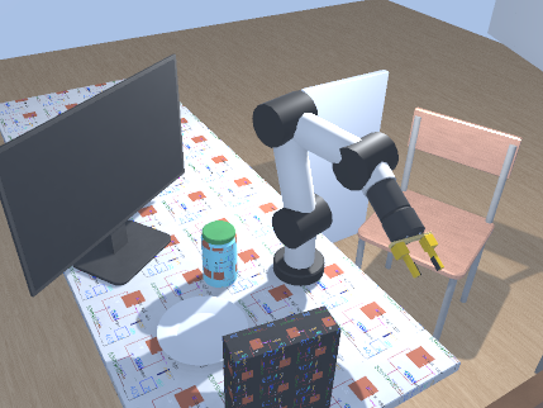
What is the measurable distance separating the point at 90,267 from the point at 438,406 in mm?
1439

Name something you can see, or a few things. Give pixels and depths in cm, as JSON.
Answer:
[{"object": "jar", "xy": [219, 254], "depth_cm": 127.1}, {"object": "plate", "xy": [199, 328], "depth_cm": 122.8}, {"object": "monitor", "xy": [93, 180], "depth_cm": 124.3}]

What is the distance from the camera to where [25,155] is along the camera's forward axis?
1048 mm

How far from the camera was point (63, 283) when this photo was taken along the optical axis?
2576 millimetres

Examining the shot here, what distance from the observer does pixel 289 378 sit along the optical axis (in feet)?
3.061

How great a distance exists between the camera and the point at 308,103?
1195 mm

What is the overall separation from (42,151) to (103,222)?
0.926 ft

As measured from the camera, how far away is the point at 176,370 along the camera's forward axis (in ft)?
3.740

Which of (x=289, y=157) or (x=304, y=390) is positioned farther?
(x=289, y=157)

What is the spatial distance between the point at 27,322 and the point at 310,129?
1.784 meters

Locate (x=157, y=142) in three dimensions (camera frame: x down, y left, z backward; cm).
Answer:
(-15.9, 29.5, -142.8)

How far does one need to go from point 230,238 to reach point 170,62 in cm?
47.4

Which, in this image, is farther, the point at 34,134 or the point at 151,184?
the point at 151,184

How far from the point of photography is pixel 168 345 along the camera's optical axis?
3.863 ft

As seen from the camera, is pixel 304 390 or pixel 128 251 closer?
pixel 304 390

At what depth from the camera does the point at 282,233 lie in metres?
1.298

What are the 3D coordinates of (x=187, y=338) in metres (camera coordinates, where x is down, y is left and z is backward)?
(0.294, 0.182, -1.204)

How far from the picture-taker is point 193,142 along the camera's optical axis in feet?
6.289
